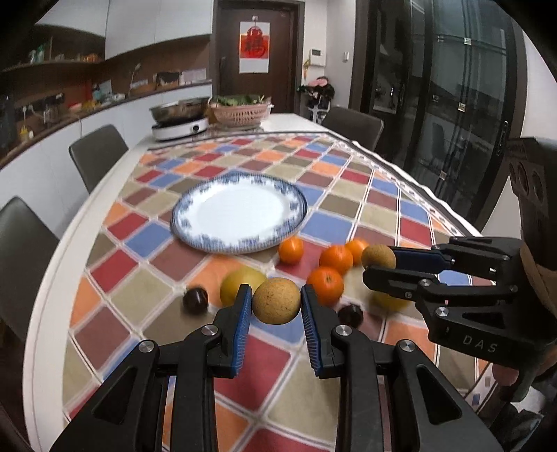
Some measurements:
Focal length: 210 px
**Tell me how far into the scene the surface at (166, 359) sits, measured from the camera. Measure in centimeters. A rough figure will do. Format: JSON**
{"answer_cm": 6}

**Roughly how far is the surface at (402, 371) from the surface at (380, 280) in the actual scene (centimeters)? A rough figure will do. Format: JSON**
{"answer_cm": 8}

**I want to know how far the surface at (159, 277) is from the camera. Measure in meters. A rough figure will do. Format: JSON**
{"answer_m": 0.23}

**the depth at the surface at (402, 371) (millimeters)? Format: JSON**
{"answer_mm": 53}

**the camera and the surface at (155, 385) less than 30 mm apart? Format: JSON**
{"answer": false}

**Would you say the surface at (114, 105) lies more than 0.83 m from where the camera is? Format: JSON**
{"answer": true}

